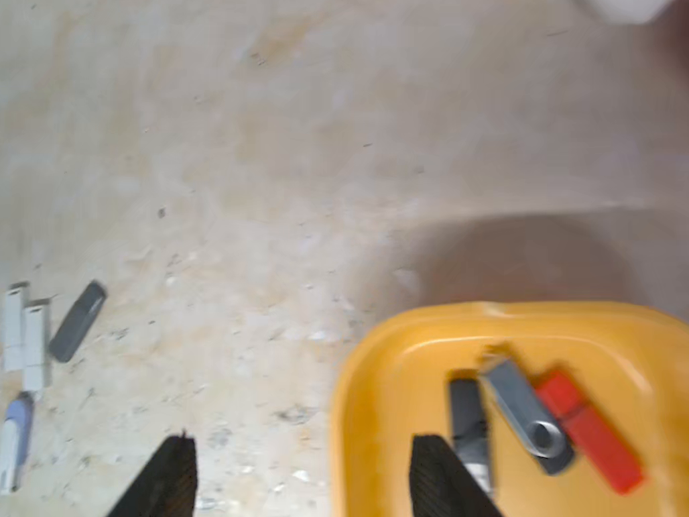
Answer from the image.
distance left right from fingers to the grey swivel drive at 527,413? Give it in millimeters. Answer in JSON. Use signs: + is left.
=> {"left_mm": -120}
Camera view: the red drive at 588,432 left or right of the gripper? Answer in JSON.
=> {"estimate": "right"}
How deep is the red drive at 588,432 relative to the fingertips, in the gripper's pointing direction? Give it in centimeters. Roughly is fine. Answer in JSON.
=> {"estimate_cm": 9}
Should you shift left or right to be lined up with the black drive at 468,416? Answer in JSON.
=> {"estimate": "right"}
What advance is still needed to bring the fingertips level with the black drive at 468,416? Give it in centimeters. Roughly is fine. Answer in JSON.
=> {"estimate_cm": 10}
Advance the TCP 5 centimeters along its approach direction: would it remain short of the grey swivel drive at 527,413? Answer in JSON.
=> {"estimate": true}
